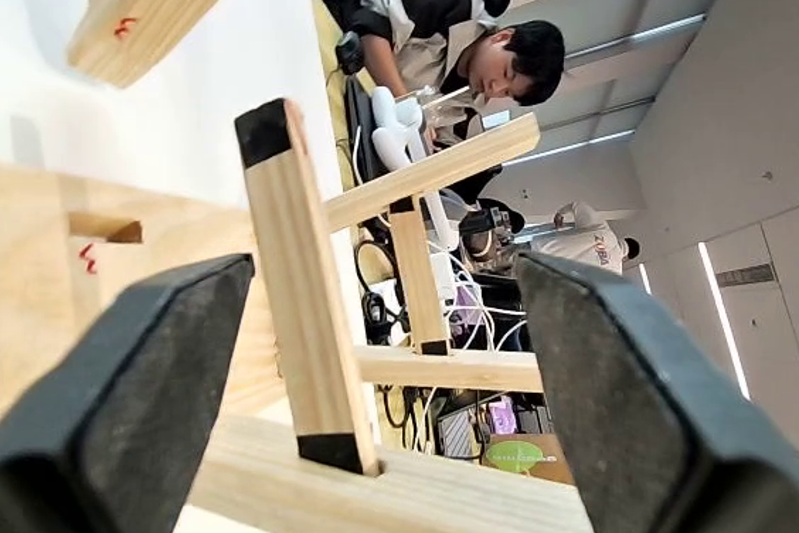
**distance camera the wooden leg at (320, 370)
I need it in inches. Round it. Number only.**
5

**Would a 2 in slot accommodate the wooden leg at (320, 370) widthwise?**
yes

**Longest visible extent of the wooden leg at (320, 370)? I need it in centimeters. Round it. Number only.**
12

